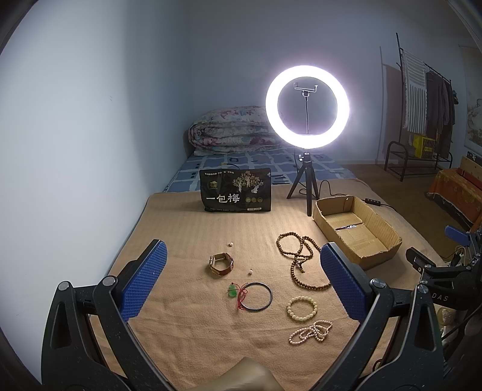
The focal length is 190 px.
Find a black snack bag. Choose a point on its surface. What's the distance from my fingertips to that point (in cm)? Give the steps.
Where the fingertips would meet: pixel (241, 238), depth ≈ 13.1 cm
Black snack bag: pixel (236, 189), depth ≈ 60.8 cm
Ahead = object depth − fingertip depth = 60.8 − 13.1 = 47.7 cm
Right of the fingertips ≈ -1.8 cm
Down from the fingertips ≈ -3.4 cm
Distance = √(ahead² + right² + down²) = √(47.7² + (-1.8)² + (-3.4)²) = 47.9 cm
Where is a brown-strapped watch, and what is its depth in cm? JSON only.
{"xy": [220, 264], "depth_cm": 42.1}
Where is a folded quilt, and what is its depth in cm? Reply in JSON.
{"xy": [232, 129], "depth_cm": 125.2}
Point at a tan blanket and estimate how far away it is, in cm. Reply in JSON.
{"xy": [193, 229], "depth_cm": 55.0}
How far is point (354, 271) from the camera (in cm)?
7.2
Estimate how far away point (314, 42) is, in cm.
129.5
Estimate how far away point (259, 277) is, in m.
0.381
